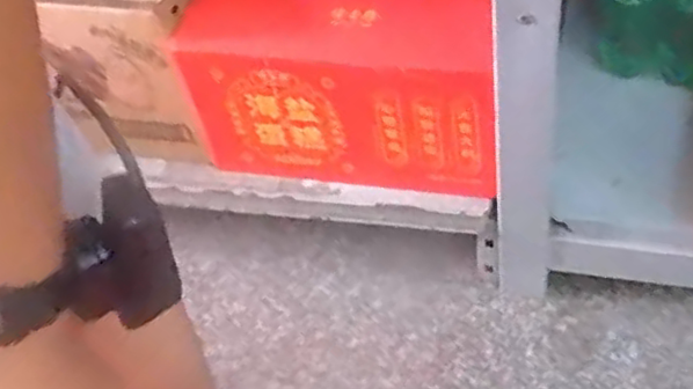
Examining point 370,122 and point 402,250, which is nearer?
point 370,122

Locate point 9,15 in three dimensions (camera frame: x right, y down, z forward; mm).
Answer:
(-111, -61, 269)

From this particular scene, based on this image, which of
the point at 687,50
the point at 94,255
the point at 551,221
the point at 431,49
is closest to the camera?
the point at 94,255

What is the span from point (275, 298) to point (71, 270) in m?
0.676

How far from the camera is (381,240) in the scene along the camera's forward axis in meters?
1.036

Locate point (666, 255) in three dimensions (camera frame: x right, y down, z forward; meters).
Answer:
(0.363, 0.071, 0.782)

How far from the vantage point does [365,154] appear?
0.874m

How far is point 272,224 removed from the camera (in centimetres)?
108.5

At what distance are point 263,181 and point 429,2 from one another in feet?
1.008

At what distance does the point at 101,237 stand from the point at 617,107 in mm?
847

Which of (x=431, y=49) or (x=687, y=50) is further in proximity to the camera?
(x=687, y=50)

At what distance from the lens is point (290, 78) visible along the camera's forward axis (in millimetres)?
828

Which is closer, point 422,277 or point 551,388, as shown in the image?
point 551,388

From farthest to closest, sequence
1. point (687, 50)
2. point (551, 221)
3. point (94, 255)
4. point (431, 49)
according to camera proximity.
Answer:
point (687, 50) → point (551, 221) → point (431, 49) → point (94, 255)

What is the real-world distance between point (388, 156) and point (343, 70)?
0.123 metres

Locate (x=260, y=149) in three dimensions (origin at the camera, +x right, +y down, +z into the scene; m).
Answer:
(-0.102, -0.055, 0.922)

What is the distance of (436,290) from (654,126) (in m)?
0.384

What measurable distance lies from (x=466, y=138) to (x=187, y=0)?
354mm

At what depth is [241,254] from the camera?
41.42 inches

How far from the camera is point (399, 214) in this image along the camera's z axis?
89.1 centimetres

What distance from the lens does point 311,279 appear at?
100.5 cm

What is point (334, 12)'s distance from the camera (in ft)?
2.748

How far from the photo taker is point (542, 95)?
729 mm
